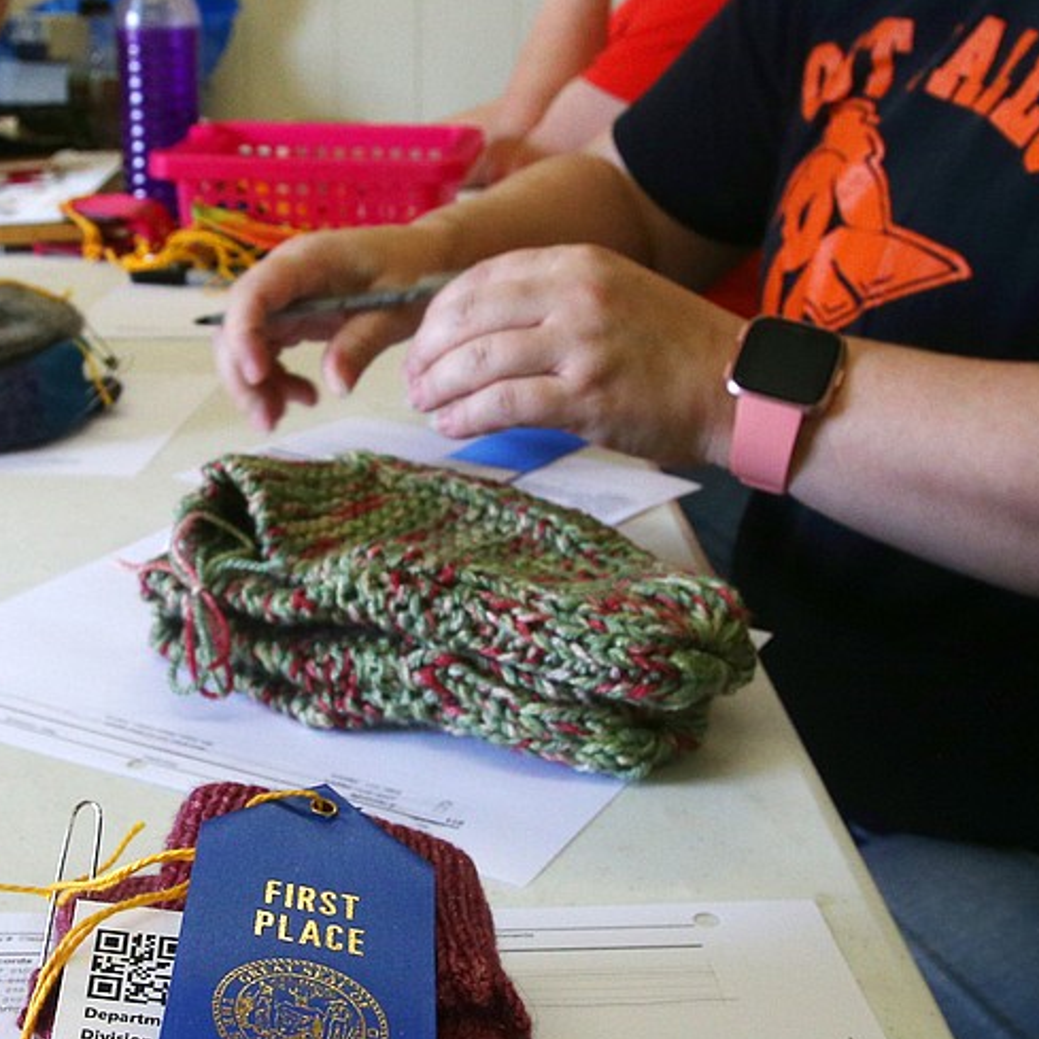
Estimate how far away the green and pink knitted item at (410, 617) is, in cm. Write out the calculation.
Endpoints: (147, 563), (757, 663)
True size ≈ 26.3 cm
Size in the image = sqrt((757 - 147)^2 + (663 - 563)^2) = 618 px
Focal length ≈ 1710 px
Depth = focal length * true size / size in the image = 1710 * 26.3 / 618 = 72.8 cm
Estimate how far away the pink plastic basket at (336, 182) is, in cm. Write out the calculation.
Endpoints: (150, 165), (473, 171)
True size ≈ 32.0 cm
Size in the image = sqrt((473 - 150)^2 + (171 - 165)^2) = 323 px
Depth = focal length * true size / size in the image = 1710 * 32.0 / 323 = 169.4 cm
